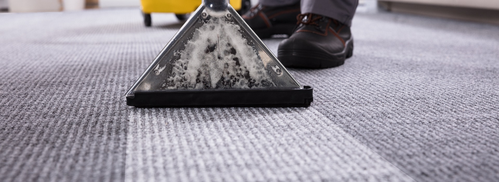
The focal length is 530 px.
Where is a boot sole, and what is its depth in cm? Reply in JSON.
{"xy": [314, 58], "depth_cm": 116.9}
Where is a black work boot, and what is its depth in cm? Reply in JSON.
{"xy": [316, 43], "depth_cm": 117.5}
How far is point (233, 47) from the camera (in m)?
0.887
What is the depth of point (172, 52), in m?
0.876
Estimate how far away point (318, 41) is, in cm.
118.4
